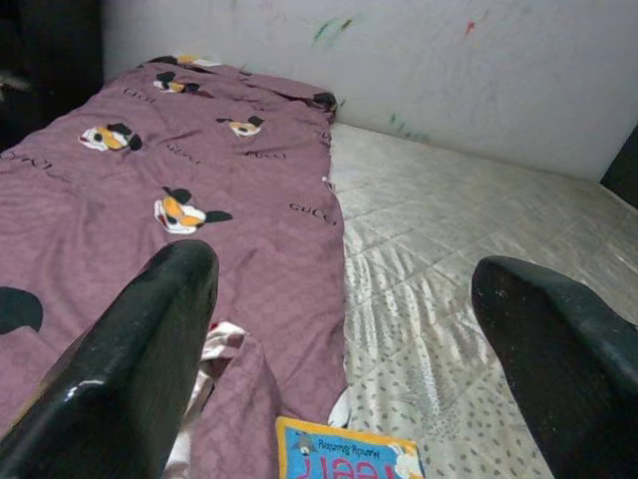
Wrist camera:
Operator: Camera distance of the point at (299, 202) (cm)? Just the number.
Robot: 79.2
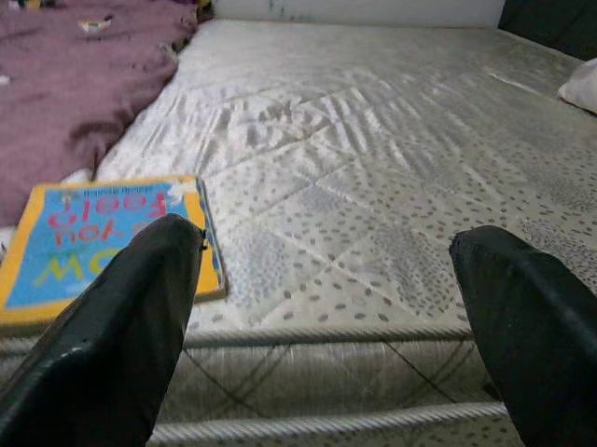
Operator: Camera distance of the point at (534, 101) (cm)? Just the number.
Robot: 76.3
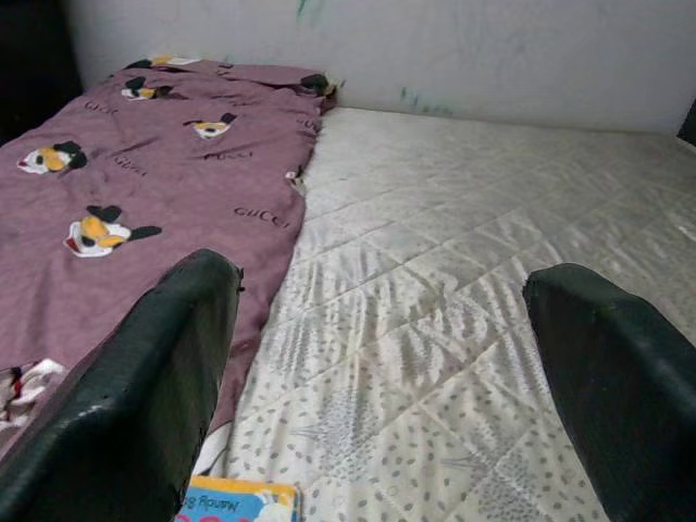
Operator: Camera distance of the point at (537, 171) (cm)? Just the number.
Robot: 104.9
